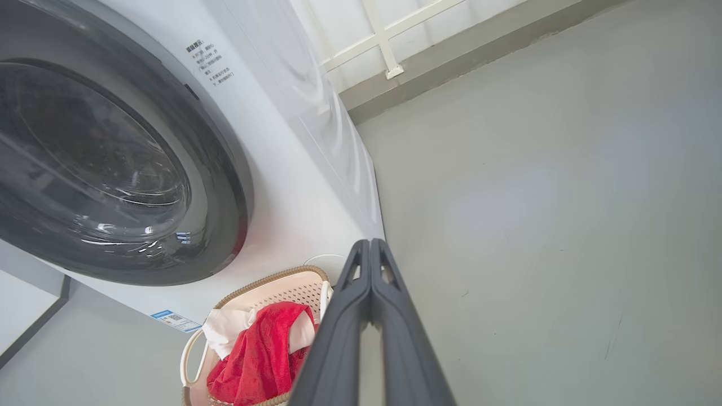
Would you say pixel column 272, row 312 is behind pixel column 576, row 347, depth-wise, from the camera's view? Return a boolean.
True
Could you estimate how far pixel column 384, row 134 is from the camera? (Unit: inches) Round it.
39
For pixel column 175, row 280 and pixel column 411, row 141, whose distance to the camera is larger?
pixel column 411, row 141
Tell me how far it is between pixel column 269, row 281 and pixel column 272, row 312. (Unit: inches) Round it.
4
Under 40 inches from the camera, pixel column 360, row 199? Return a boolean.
True
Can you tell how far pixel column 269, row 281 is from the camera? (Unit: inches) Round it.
21
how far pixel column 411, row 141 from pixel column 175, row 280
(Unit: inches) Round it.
28
